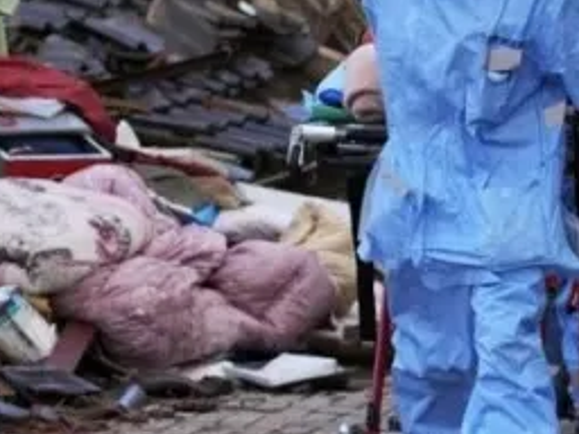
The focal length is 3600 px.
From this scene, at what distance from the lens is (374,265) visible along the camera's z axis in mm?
9468

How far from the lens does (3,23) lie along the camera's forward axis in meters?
14.9

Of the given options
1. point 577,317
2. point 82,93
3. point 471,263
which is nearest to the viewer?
point 471,263

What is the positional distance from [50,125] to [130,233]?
1.53 metres

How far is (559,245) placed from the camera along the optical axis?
893 centimetres

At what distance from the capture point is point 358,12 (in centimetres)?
1910

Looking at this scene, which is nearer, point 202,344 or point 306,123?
point 306,123

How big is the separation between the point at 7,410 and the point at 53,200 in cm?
132

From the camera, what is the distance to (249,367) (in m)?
12.1

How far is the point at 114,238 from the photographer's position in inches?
476

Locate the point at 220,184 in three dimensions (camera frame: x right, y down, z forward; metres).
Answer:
(-0.27, -0.13, 14.09)

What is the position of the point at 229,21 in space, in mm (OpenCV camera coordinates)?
(-297, -969, 17807)

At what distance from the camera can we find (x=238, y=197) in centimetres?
1414

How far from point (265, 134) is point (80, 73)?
1.09m

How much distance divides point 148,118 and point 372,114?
620 cm

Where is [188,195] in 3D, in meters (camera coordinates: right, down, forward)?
(-0.39, -0.08, 13.80)

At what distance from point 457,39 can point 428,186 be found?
371 mm

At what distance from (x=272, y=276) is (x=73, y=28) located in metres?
4.13

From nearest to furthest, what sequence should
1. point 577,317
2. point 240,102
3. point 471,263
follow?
point 471,263, point 577,317, point 240,102

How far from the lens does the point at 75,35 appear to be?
1625 cm

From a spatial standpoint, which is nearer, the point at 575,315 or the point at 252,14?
the point at 575,315

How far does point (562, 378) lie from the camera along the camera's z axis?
1049 centimetres

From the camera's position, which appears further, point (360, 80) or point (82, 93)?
point (82, 93)
